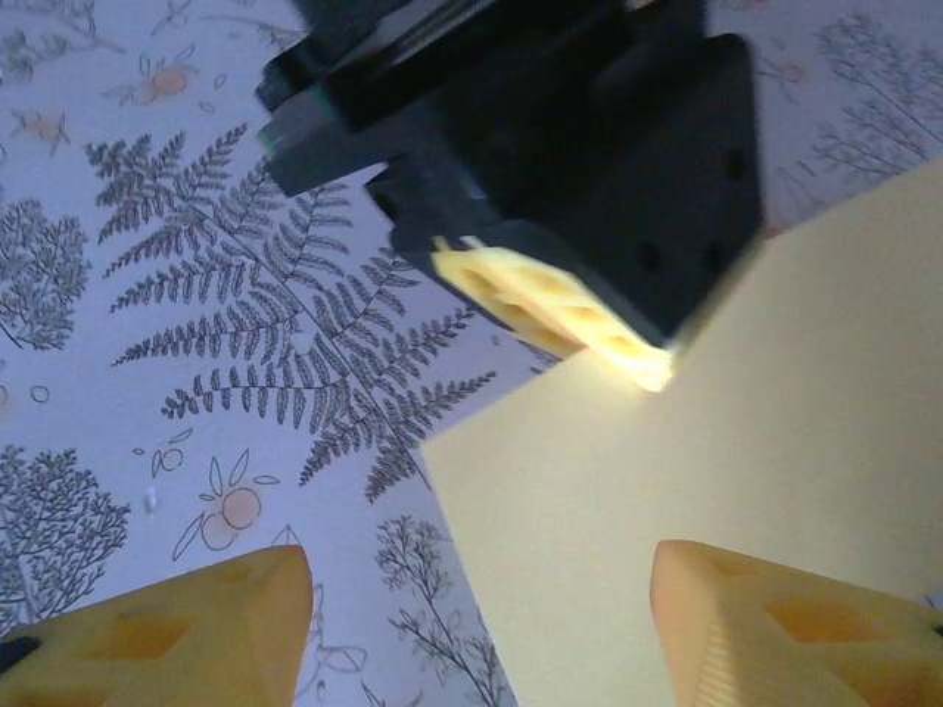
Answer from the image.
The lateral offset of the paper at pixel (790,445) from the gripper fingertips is 8.6 centimeters right.
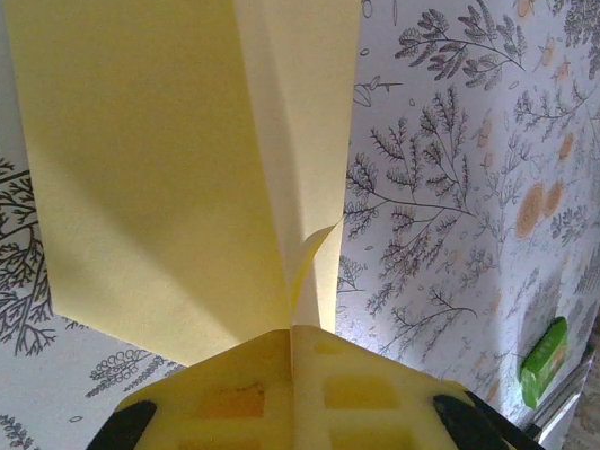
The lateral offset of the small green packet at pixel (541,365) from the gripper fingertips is 22.5 centimeters right.
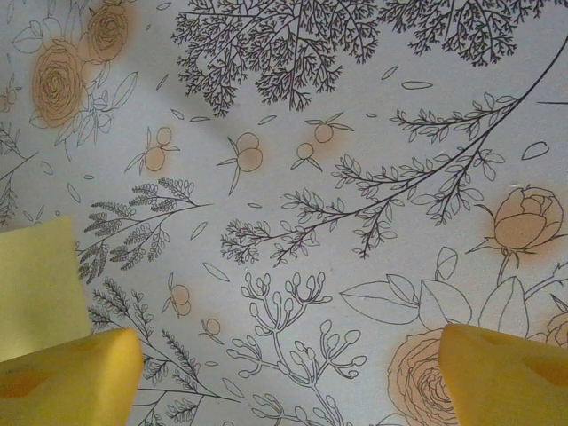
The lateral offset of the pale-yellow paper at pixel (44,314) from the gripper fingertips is 13.1 centimeters left.
